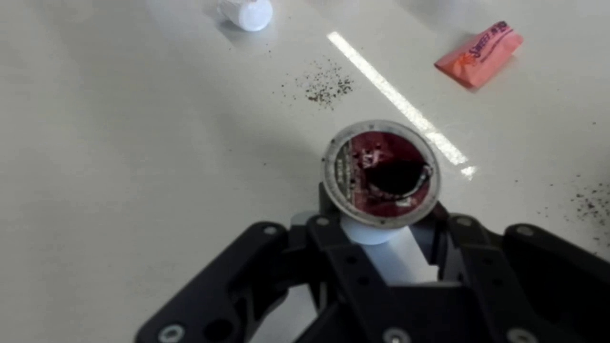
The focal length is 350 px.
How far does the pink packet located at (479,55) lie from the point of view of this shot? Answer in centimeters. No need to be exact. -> Close to 22 cm.
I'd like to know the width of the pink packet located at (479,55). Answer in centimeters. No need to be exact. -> About 3 cm across.
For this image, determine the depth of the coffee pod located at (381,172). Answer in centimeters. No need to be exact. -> Depth: 15 cm.
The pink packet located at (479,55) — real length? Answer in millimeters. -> Best guess, 51 mm.
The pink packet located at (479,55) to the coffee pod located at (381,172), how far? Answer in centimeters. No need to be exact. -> Looks like 13 cm.
